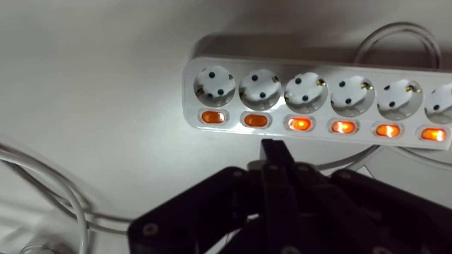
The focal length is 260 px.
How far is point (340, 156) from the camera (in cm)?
31.3
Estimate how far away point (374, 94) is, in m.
0.239
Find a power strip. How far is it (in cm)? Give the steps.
Pixel: (321, 120)
Edges: (315, 139), (320, 65)
Size in the image = √((320 - 315)² + (139 - 65)²) = 74 px
Actual size ≈ 7.1 cm
Depth = focal length × actual size / size in the image = 260 × 7.1 / 74 = 24.9 cm
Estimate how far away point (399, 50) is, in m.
0.265
